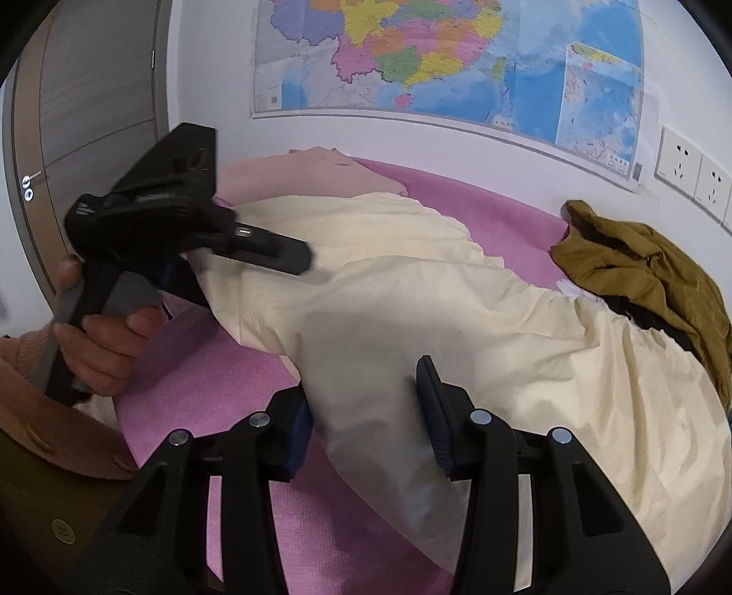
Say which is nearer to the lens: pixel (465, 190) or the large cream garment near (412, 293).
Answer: the large cream garment near (412, 293)
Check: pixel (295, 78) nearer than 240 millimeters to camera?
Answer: no
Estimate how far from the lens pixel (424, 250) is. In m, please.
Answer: about 0.255 meters
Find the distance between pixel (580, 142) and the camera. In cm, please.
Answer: about 30.6 centimeters
